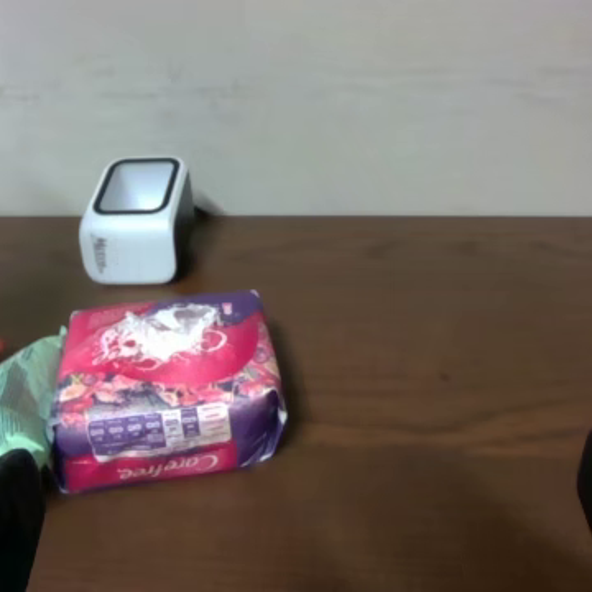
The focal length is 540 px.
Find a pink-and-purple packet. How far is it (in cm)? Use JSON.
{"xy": [168, 411], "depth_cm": 28.0}
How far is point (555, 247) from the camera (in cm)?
52.1
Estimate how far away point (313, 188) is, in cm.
59.2
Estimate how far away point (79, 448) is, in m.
0.277
